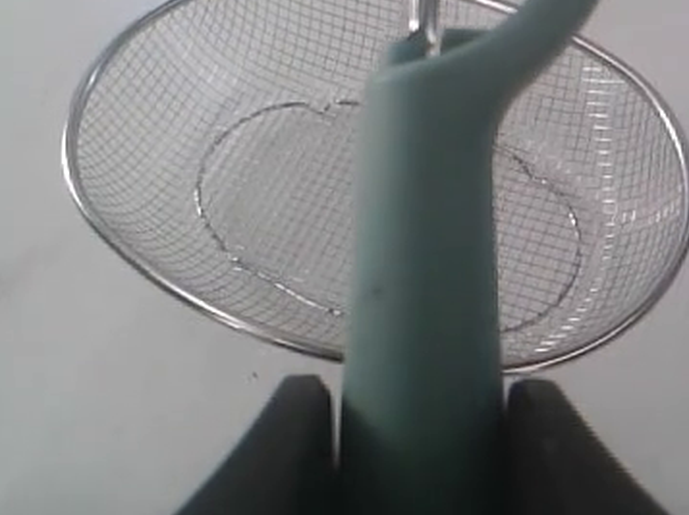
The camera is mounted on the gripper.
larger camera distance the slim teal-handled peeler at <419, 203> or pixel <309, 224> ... pixel <309, 224>
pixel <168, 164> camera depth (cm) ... 52.3
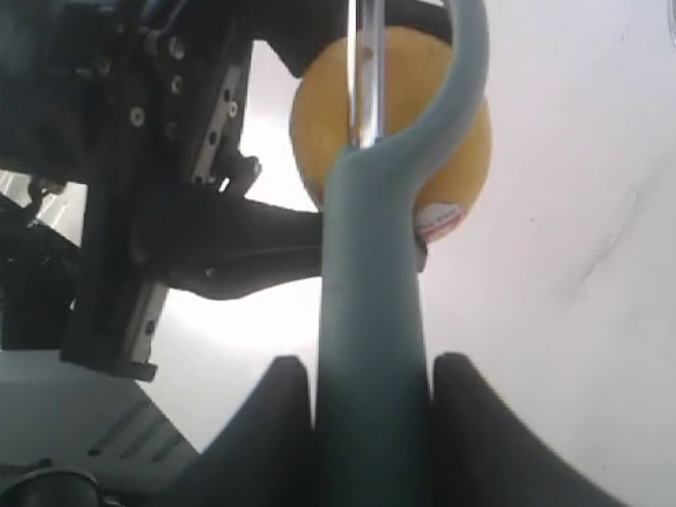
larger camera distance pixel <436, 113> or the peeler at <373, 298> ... pixel <436, 113>
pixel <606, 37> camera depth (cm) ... 45.5
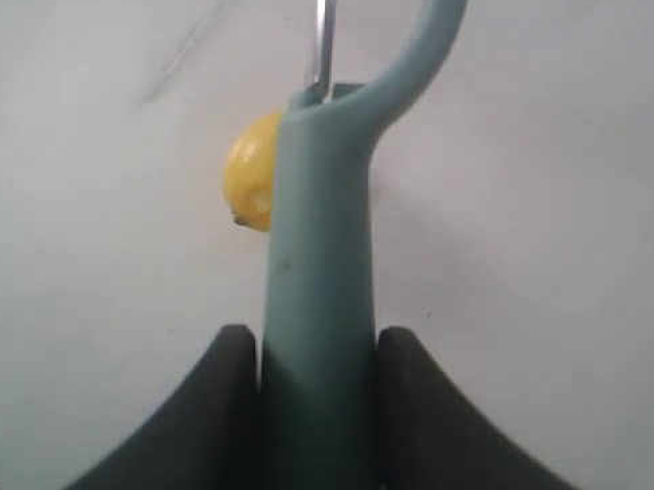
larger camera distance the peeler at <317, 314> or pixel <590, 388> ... pixel <590, 388>
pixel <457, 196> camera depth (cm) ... 37.2
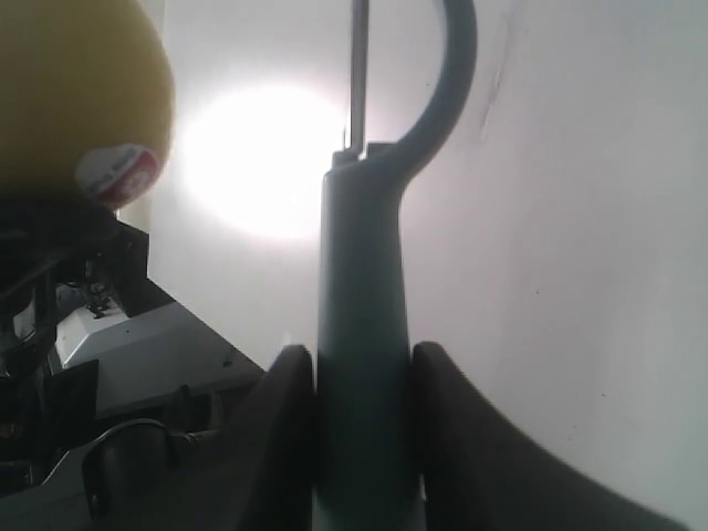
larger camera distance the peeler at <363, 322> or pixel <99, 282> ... pixel <99, 282>
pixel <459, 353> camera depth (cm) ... 32.7
